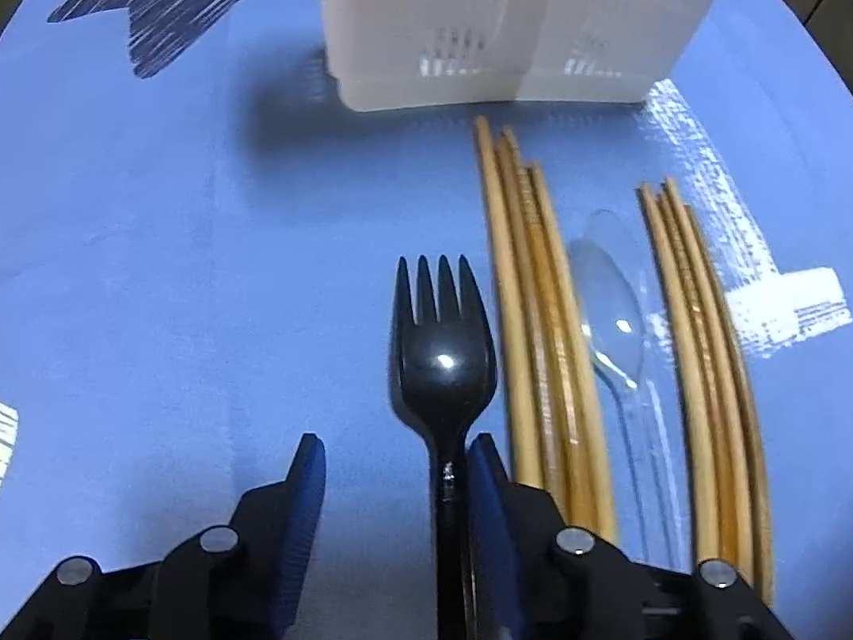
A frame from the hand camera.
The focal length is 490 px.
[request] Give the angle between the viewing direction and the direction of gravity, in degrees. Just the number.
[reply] 19
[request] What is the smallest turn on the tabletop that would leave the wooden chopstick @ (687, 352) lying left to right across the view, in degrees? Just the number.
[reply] 84
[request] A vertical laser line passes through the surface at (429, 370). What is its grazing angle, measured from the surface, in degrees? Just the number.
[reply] 86
